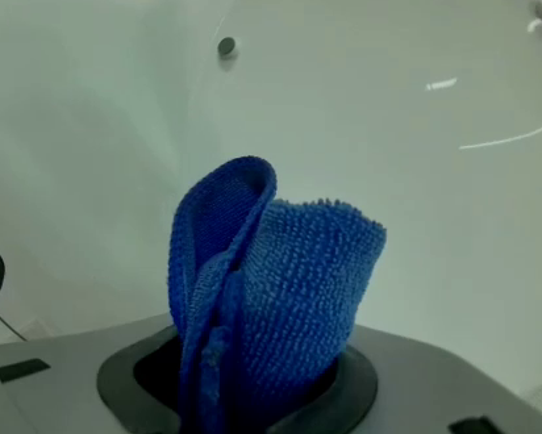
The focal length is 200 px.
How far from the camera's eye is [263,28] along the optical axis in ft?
0.41

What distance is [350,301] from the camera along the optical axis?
52 millimetres

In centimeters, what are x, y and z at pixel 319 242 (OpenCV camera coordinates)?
(1.2, 0.7, 5.1)

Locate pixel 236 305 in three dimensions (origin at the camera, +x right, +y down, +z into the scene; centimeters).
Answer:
(-1.0, 2.6, 5.4)

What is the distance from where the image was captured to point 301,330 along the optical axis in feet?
0.16

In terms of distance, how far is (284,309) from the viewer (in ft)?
0.16

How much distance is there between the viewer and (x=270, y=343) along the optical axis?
0.162 ft

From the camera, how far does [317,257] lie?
51 millimetres

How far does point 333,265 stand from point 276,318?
0.02 meters

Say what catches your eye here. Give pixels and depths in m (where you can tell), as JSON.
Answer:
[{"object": "cloth", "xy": [272, 287], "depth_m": 0.052}, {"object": "small dark bumper", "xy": [228, 45]}, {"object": "lid", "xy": [453, 116]}]

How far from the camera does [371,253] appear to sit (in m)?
0.05

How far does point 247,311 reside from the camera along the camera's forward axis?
0.05 metres
